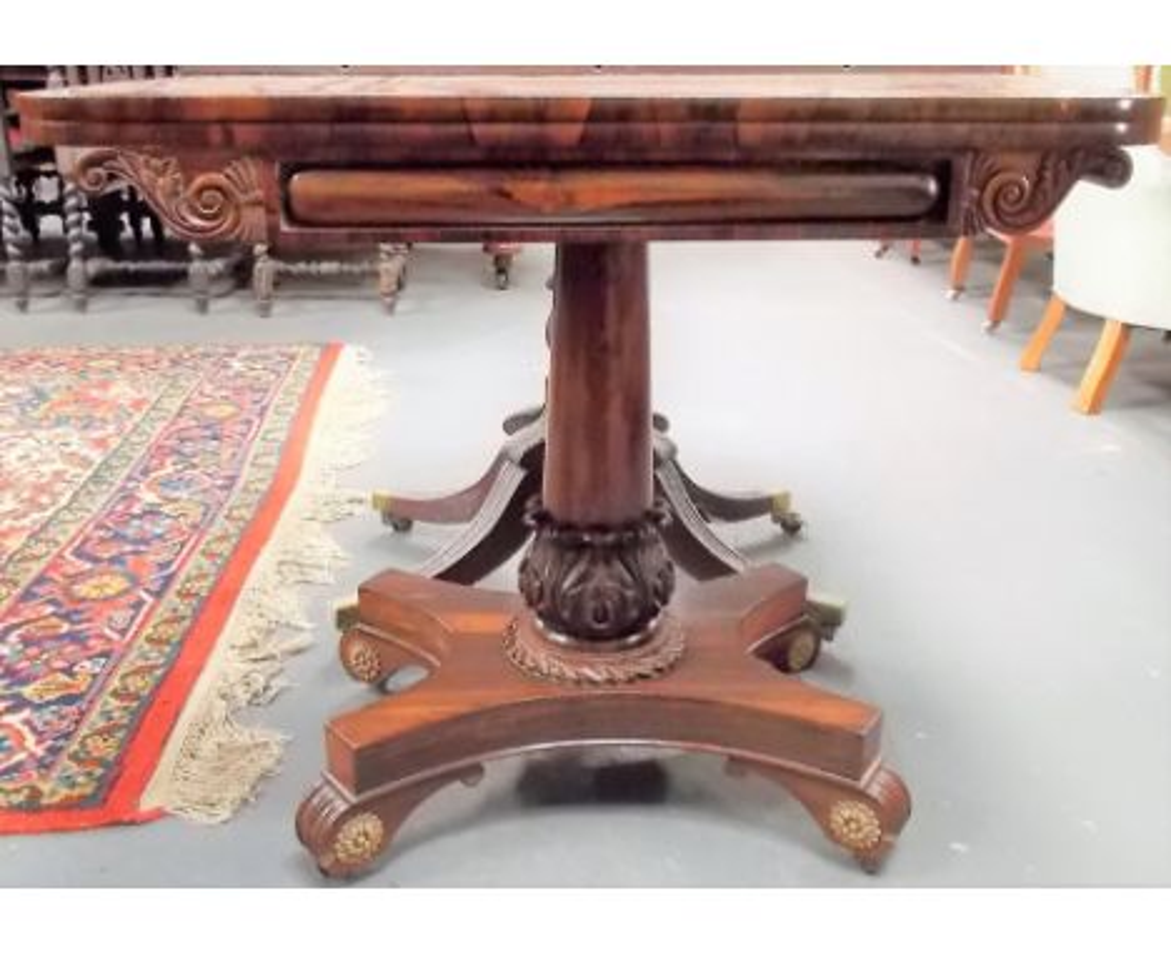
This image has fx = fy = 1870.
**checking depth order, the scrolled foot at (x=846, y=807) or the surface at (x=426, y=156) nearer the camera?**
The surface at (x=426, y=156), by the look of it.

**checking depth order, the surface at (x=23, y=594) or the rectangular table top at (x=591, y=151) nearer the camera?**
The rectangular table top at (x=591, y=151), by the look of it.

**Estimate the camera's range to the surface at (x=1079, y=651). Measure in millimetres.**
Depth: 2055 mm.

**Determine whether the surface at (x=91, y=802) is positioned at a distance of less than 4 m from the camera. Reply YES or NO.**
YES

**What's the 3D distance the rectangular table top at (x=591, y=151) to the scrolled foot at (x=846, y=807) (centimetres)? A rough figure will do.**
Best guess: 65 cm.

